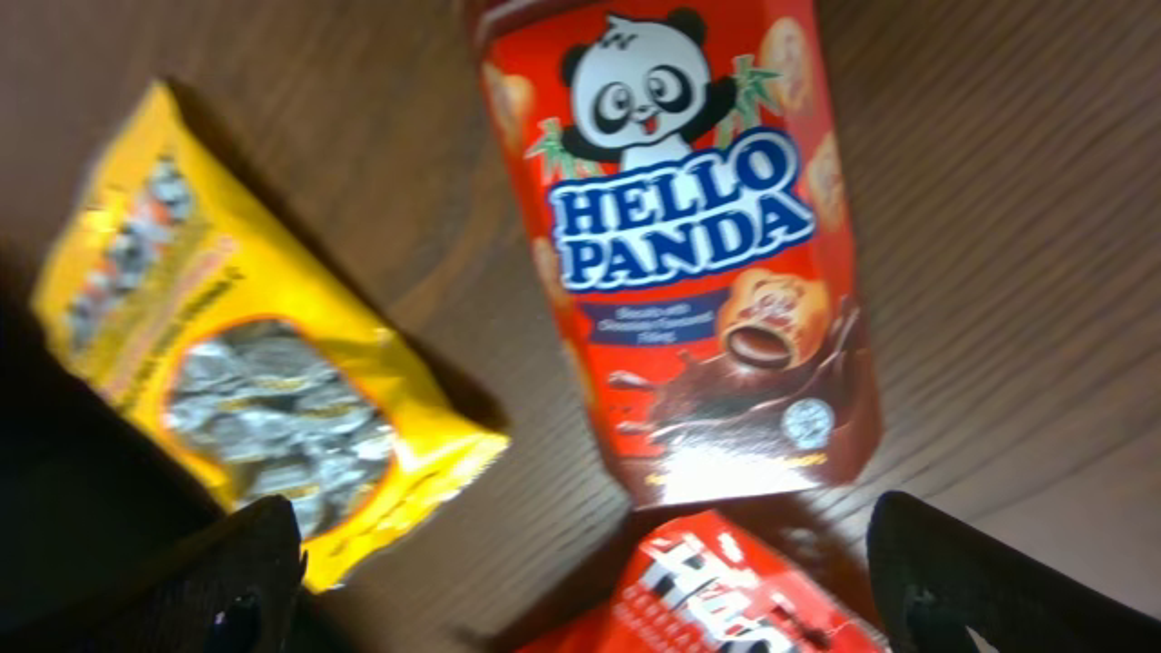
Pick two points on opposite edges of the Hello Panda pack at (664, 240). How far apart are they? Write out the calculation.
Physical size ~ 7.6 cm
Edge pixels: (536, 263), (847, 208)
Size in the image = sqrt((847 - 536)**2 + (263 - 208)**2) = 316 px
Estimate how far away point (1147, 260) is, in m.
0.15
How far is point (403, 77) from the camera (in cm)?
17.6
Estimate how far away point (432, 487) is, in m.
0.20
